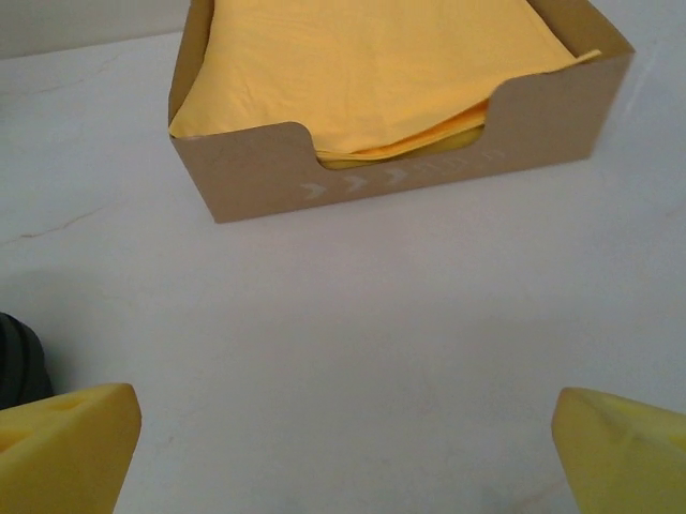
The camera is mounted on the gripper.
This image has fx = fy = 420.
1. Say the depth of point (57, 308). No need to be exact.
Maybe 208 mm.
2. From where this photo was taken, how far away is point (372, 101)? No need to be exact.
About 211 mm from the camera.
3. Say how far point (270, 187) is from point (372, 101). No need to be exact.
Roughly 67 mm.
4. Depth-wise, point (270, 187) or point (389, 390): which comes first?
Point (389, 390) is in front.
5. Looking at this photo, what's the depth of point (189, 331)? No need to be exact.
It's roughly 190 mm from the lens.
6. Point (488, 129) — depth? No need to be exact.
About 196 mm from the camera.
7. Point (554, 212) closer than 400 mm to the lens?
yes
